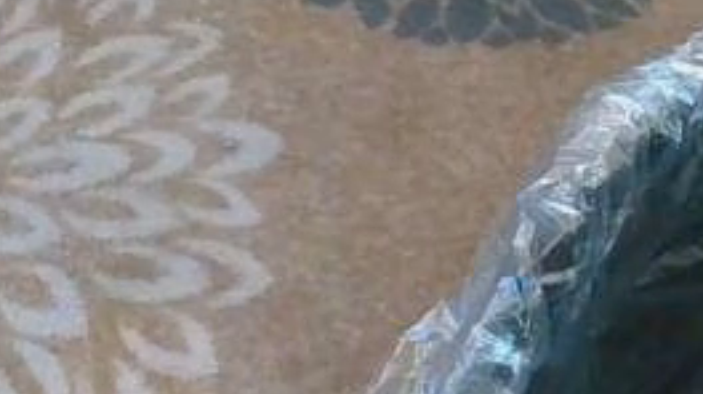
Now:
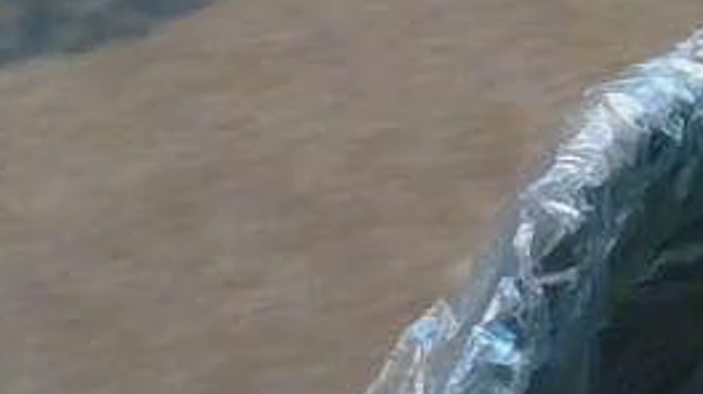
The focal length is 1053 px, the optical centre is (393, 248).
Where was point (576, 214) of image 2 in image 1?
moved
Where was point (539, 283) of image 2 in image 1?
moved
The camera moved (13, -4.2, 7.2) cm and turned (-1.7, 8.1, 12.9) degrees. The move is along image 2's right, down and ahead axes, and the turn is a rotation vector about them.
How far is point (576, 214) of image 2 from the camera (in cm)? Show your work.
Match in image 1: it moved, so can't triangulate
Depth ≈ 19.4 cm
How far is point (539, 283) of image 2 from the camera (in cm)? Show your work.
Match in image 1: it moved, so can't triangulate
Depth ≈ 18.7 cm
